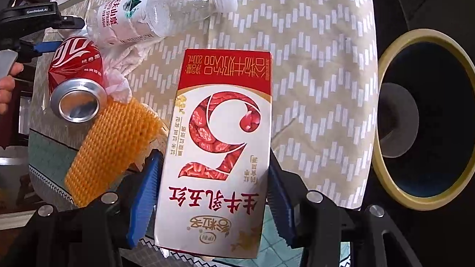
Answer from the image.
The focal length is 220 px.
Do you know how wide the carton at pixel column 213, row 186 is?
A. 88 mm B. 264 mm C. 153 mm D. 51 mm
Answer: D.
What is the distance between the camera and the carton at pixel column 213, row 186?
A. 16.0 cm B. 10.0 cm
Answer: B.
